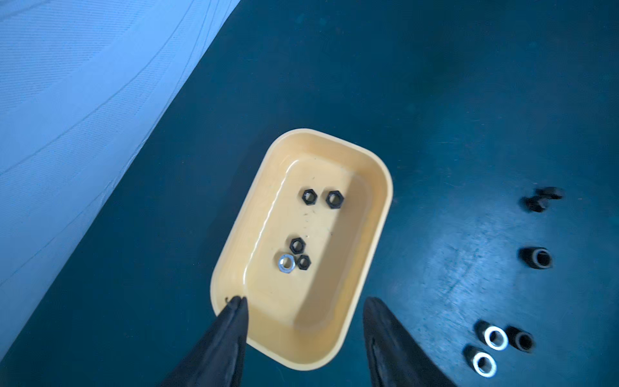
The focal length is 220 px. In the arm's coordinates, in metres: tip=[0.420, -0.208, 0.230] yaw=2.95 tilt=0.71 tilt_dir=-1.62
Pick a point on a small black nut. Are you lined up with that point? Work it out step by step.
Small black nut: at (308, 196)
Going straight down, the gripper lands at: (324, 263)
Offset right in the image ≈ -0.022 m
Offset up in the image ≈ 0.088 m
Image right, in the arm's axes = (cos(yaw), sin(yaw)) = (cos(2.95), sin(2.95)) = (-0.982, 0.190)
Image up, in the arm's axes = (-sin(yaw), cos(yaw)) = (-0.190, -0.982)
Move = offset right × image right + offset up × image up = -0.022 × (-0.982, 0.190) + 0.088 × (-0.190, -0.982) = (0.005, -0.091) m
Target = tip + move = (0.420, -0.208) + (0.005, -0.091) = (0.425, -0.299) m
Distance to move = √(0.005² + (-0.091)²) = 0.091 m
Lined up (within 0.02 m)? 0.091 ≥ 0.02, so no
